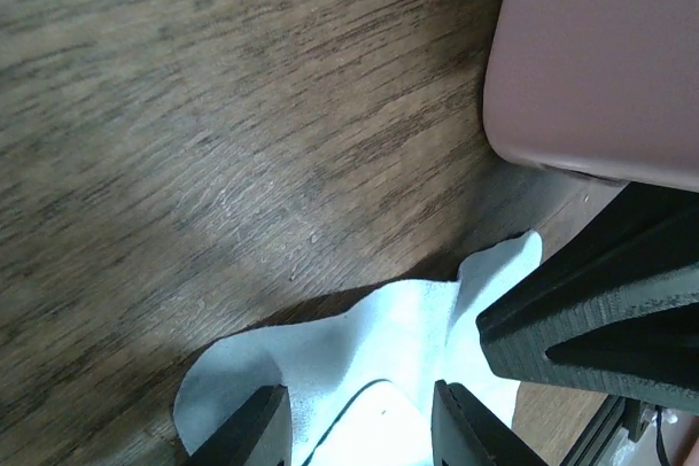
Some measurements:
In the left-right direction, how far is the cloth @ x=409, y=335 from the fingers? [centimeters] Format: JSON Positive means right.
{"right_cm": 1.3}
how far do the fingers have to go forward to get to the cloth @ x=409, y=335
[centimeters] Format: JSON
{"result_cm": 2.8}
